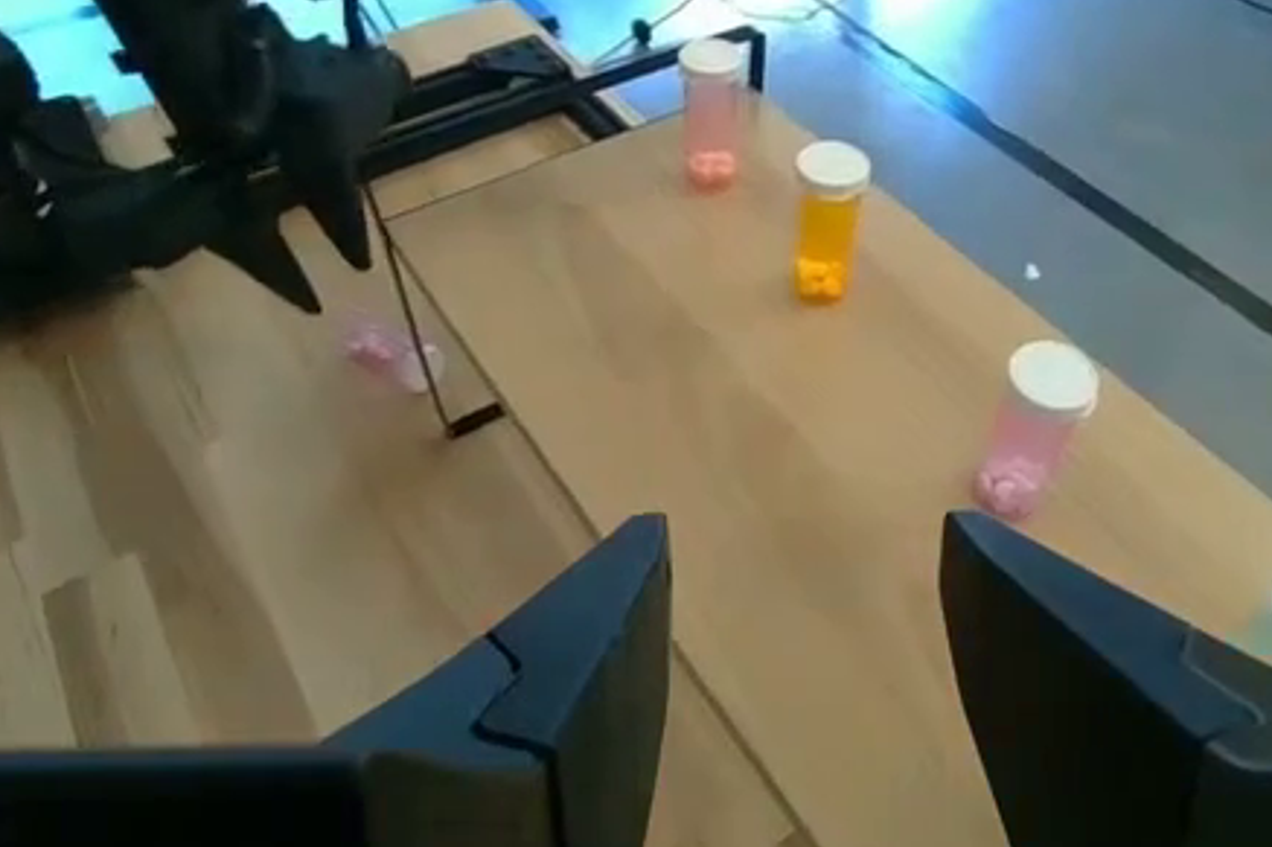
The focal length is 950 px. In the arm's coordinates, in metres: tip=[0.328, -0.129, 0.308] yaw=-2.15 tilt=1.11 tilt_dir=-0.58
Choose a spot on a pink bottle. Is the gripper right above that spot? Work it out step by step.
Pink bottle: at (1052, 391)
Where the gripper would land: below the picture
Error right in the picture ≈ 0.082 m
Error up in the picture ≈ 0.125 m
Picture right, in the arm's axes = (cos(yaw), sin(yaw)) = (cos(-2.15), sin(-2.15)) = (-0.547, -0.837)
Picture up, in the arm's axes = (-sin(yaw), cos(yaw)) = (0.837, -0.547)
Move = error right × picture right + error up × picture up = 0.082 × (-0.547, -0.837) + 0.125 × (0.837, -0.547) = (0.060, -0.137) m
Goal = tip + move = (0.328, -0.129) + (0.060, -0.137) = (0.388, -0.266) m
Length of the move = √(0.060² + (-0.137)²) = 0.150 m
Lined up (within 0.02 m)? 0.150 ≥ 0.02, so no
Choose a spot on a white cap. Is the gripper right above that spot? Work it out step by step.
White cap: at (833, 167)
Where the gripper would land: below the picture
Error right in the picture ≈ 0.025 m
Error up in the picture ≈ 0.228 m
Picture right, in the arm's axes = (cos(yaw), sin(yaw)) = (cos(-2.15), sin(-2.15)) = (-0.547, -0.837)
Picture up, in the arm's axes = (-sin(yaw), cos(yaw)) = (0.837, -0.547)
Move = error right × picture right + error up × picture up = 0.025 × (-0.547, -0.837) + 0.228 × (0.837, -0.547) = (0.177, -0.146) m
Goal = tip + move = (0.328, -0.129) + (0.177, -0.146) = (0.505, -0.275) m
Length of the move = √(0.177² + (-0.146)²) = 0.229 m
Lined up (within 0.02 m)? 0.229 ≥ 0.02, so no
